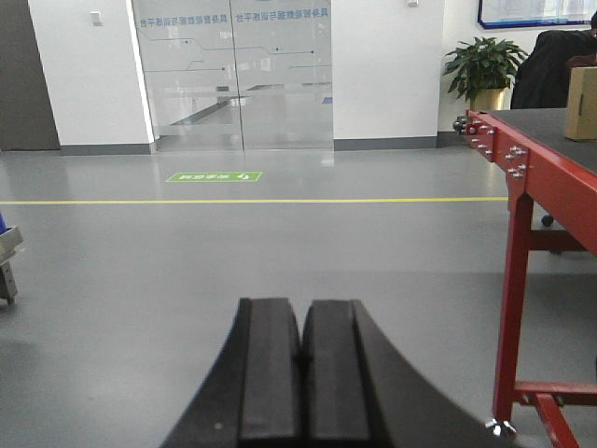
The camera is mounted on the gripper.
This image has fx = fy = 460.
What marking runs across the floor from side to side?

A yellow line

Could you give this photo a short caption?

A robot's gripper faces a wide grey floor in a bright indoor space, with a red-framed table to the right.

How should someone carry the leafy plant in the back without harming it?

Hold it by the pot, not the leaves

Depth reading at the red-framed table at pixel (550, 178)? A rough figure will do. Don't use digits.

Eighty-five centimetres

